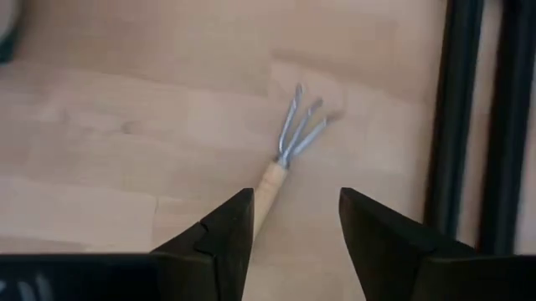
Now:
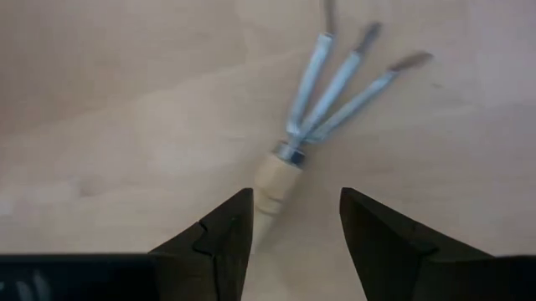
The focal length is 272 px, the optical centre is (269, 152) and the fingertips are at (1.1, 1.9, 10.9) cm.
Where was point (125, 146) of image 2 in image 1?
[167, 112]
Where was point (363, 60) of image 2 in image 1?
[312, 115]
